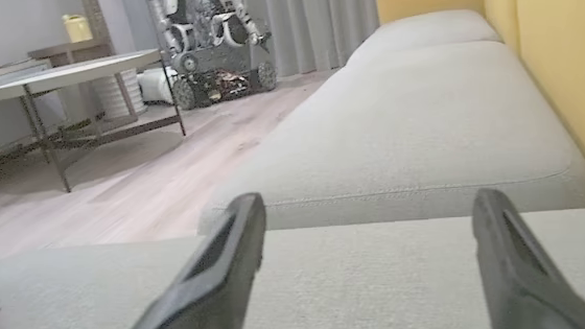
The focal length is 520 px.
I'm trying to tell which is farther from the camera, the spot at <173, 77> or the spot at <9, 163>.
spot at <173, 77>
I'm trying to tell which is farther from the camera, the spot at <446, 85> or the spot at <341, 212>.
spot at <446, 85>
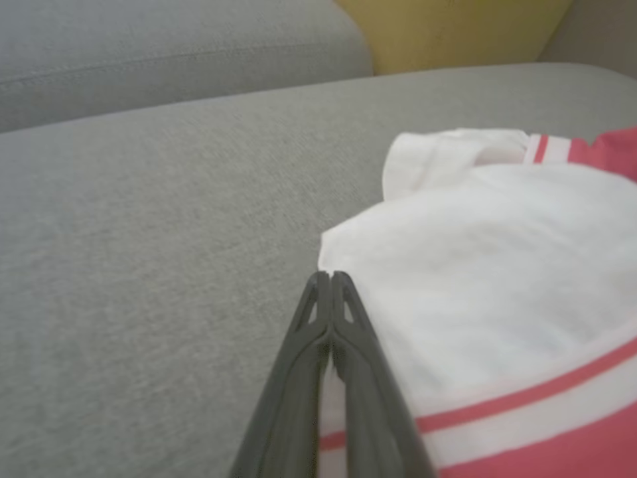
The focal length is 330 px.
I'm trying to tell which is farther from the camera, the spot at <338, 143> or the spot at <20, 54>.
spot at <20, 54>
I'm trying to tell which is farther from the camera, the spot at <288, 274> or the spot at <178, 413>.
spot at <288, 274>
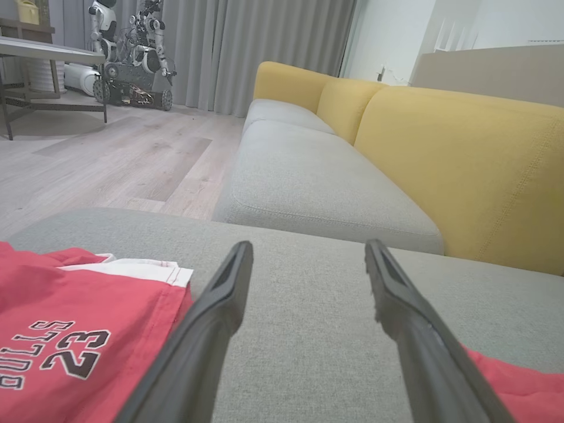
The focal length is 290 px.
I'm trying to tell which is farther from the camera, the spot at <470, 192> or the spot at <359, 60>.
spot at <359, 60>
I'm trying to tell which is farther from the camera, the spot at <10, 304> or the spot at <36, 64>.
spot at <36, 64>
